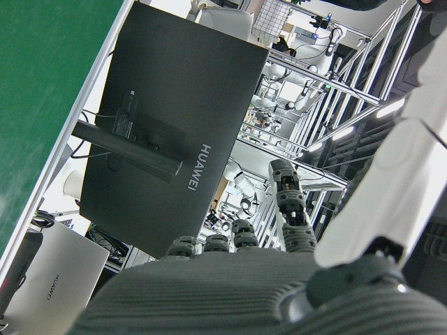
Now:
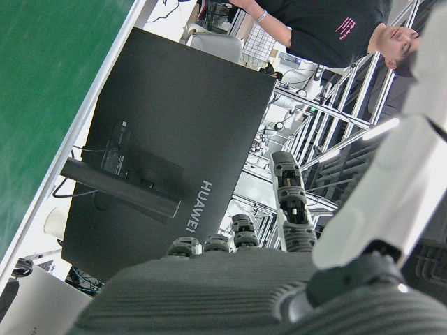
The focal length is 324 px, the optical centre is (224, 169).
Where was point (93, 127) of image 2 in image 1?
[105, 95]
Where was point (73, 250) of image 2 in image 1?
[89, 208]
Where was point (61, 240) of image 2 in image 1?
[78, 200]
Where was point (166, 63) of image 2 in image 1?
[169, 37]
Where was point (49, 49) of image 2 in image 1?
[67, 22]
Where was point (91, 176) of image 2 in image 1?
[104, 138]
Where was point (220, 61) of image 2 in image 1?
[217, 34]
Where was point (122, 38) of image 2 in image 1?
[124, 13]
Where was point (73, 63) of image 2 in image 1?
[85, 33]
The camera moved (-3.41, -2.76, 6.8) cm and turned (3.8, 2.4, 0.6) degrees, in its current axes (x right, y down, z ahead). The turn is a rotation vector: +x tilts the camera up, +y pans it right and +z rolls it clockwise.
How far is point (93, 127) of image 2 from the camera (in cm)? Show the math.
Same point in image 1: (105, 95)
Lens distortion: small
Corrected for the turn = (105, 95) rotated by (-3.8, -2.4, -0.6) degrees = (90, 118)
Parallax in y = 118 - 127 = -9 px, too small to triangulate
Depth ~ 63.8 cm
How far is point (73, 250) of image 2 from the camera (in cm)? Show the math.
Same point in image 1: (89, 208)
Lens distortion: small
Corrected for the turn = (89, 208) rotated by (-3.8, -2.4, -0.6) degrees = (72, 232)
Parallax in y = 232 - 250 = -18 px
Pixels from centre = 232 - 169 = 63 px
Depth = (focal length * move down - pixels from centre * move ahead) / parallax = (324 * (-2.76) - 63 * 6.8) / (-18) = (-894.24 - 428.4) / (-18) = -1322.64 / (-18) = 73.5 cm
